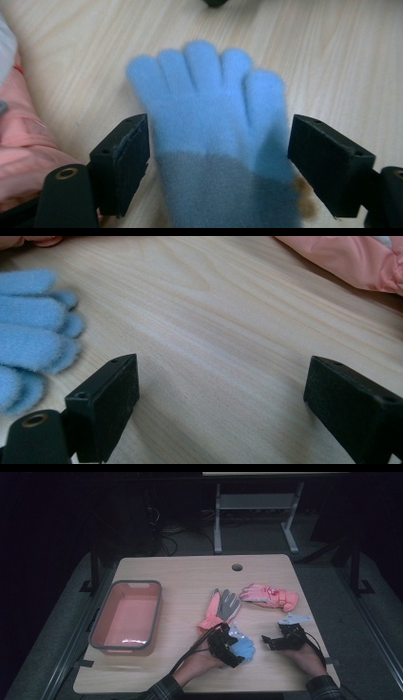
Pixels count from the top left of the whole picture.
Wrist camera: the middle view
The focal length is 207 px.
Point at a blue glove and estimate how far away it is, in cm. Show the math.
Location: (35, 325)
Endpoints: (42, 269), (42, 397)
Apparent span = 397 − 269 = 128 px
True span ≈ 6.7 cm
Distance from the camera = focal length × true span ÷ apparent span = 207 × 6.7 ÷ 128 = 10.8 cm
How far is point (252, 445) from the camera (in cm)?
9.2
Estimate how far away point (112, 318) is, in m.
0.125
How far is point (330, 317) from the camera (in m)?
0.126
